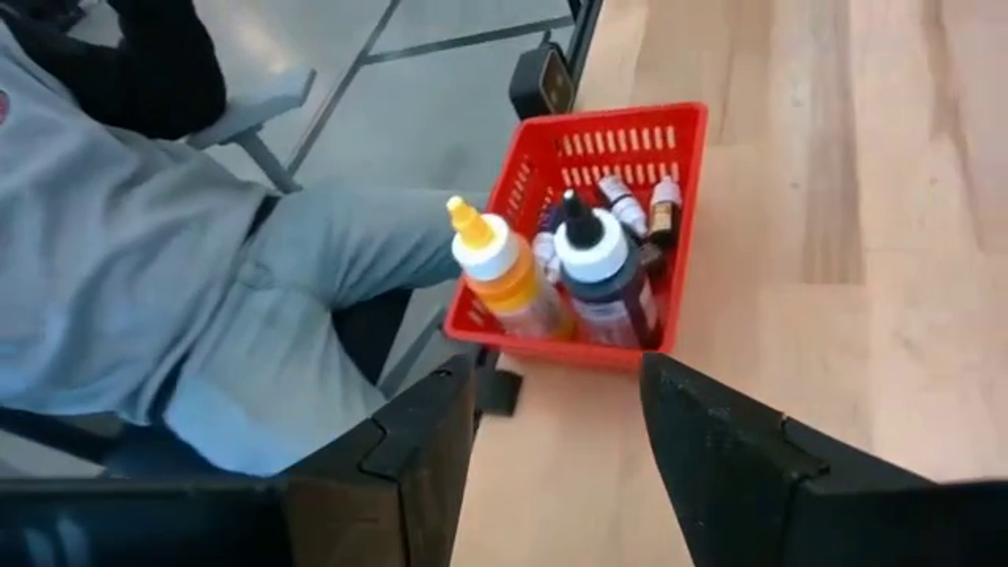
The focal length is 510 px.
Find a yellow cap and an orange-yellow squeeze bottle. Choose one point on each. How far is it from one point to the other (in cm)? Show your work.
Yellow cap: at (470, 226), depth ≈ 21.6 cm
Orange-yellow squeeze bottle: at (506, 277), depth ≈ 22.9 cm
Gap in the image plane ≈ 2.7 cm
Depth gap = 22.9 − 21.6 = 1.3 cm
Distance = √(gap in the image plane² + depth gap²) = √(2.7² + 1.3²) = 3.0 cm
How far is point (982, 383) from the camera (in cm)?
20.9
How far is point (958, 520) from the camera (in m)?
0.04
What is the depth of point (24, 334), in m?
0.59
